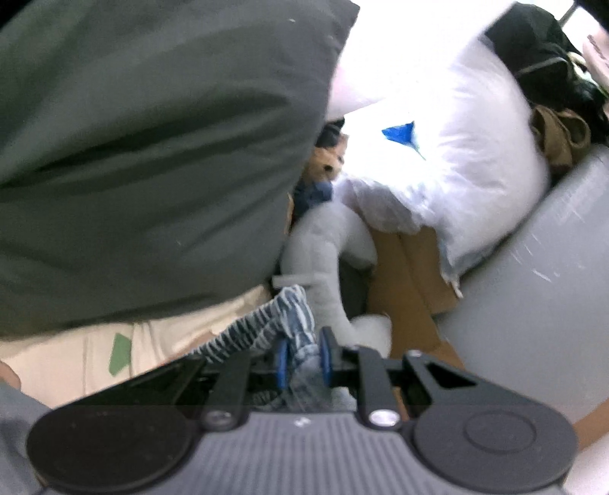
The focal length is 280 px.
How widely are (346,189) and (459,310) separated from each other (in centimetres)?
27.4

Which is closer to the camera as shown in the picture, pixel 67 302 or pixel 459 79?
pixel 67 302

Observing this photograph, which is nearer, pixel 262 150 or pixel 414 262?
pixel 262 150

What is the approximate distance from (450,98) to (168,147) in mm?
428

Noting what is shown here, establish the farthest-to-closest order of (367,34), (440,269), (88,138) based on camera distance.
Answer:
(440,269) > (367,34) > (88,138)

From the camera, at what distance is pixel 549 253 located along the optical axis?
348mm

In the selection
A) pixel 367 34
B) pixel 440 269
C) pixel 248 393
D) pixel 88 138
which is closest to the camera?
pixel 248 393

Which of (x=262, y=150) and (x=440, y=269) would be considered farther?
(x=440, y=269)

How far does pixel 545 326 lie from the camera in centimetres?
34.3

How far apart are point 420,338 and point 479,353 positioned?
11.2 cm

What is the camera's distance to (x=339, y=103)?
12.06 inches

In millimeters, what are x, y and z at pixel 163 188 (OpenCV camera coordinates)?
(-122, -72, 209)

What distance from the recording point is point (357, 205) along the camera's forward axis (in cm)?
44.2

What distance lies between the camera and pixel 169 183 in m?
0.210

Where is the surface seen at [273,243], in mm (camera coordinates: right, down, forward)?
(-42, -35, 333)

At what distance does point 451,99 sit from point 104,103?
469 millimetres

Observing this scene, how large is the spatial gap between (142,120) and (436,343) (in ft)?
1.614

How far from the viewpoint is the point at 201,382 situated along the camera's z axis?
8.3 centimetres

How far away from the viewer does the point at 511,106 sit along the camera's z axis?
0.316 meters

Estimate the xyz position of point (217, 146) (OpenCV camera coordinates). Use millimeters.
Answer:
(-77, -108, 214)

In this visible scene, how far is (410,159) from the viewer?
0.404 meters

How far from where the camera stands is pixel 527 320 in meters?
0.364

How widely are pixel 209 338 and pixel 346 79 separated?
1.176 ft
